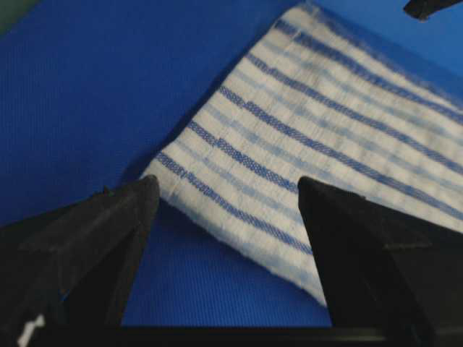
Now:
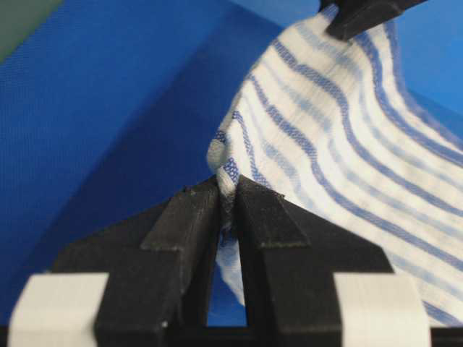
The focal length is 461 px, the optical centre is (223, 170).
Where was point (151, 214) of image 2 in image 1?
on the gripper
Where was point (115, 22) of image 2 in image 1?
out of view
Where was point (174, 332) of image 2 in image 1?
on the gripper
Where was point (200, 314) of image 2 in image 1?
on the gripper
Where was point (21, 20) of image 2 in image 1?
out of view
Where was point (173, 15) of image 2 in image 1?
out of view
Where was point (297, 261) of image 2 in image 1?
on the gripper
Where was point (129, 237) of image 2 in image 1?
on the gripper
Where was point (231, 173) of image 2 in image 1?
moved
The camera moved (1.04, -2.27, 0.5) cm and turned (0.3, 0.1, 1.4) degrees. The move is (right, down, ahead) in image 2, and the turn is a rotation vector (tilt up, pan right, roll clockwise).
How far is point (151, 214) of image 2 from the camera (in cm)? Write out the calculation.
In image 1: it moves with the camera, so can't triangulate
Depth ~ 11.6 cm
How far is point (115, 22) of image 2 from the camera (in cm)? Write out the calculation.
In image 1: out of view, so can't triangulate
Depth ~ 26.8 cm
